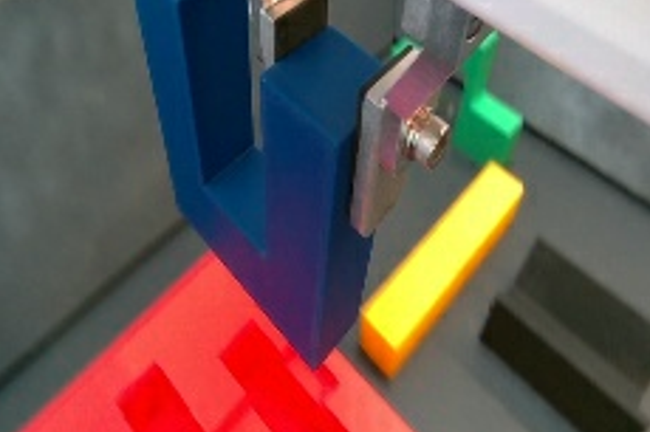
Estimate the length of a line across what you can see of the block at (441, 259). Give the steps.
Physical span ≈ 20.4 cm
Edges: (369, 354), (509, 173)
Apparent span = √((509 − 369)² + (354 − 173)²) = 229 px
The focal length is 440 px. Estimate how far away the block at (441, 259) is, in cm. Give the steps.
Depth = focal length × physical span ÷ apparent span = 440 × 20.4 ÷ 229 = 39.2 cm
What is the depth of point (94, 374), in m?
0.319
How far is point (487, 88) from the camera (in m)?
0.552
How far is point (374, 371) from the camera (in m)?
0.379
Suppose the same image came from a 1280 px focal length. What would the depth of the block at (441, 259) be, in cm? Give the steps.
Depth = focal length × physical span ÷ apparent span = 1280 × 20.4 ÷ 229 = 114.0 cm
